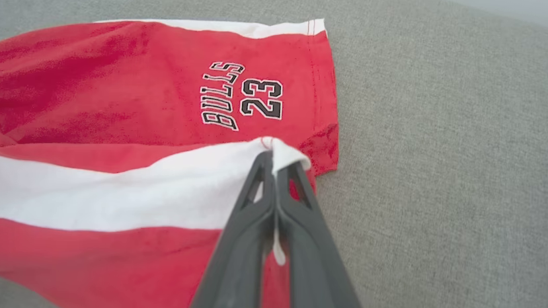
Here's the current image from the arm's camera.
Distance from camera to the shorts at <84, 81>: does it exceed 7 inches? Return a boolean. True
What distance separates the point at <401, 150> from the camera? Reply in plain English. In camera coordinates, the point at <401, 150> has a depth of 9.2 inches.
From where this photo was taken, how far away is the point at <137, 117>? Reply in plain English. The point at <137, 117> has a depth from the camera of 9.9 inches.
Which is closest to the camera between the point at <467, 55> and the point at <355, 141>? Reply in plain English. Looking at the point at <467, 55> and the point at <355, 141>, what sits nearer the lens is the point at <355, 141>.
